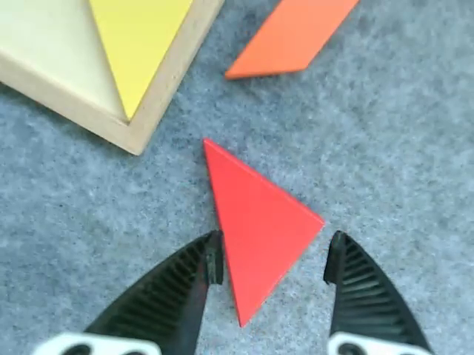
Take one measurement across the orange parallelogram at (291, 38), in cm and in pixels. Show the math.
Actual size ≈ 2.5 cm
Opposite edges: (267, 19), (314, 56)
Size in the image = √((314 − 267)² + (56 − 19)²) = 60 px
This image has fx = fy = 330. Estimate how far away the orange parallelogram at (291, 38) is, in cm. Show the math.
Distance from the camera = focal length × actual size ÷ size in the image = 330 × 2.5 ÷ 60 = 13.8 cm
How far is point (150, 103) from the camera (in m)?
0.141
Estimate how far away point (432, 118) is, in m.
0.157
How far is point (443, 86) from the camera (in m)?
0.154
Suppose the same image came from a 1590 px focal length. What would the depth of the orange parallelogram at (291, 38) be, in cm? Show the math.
Distance from the camera = focal length × actual size ÷ size in the image = 1590 × 2.5 ÷ 60 = 66.2 cm
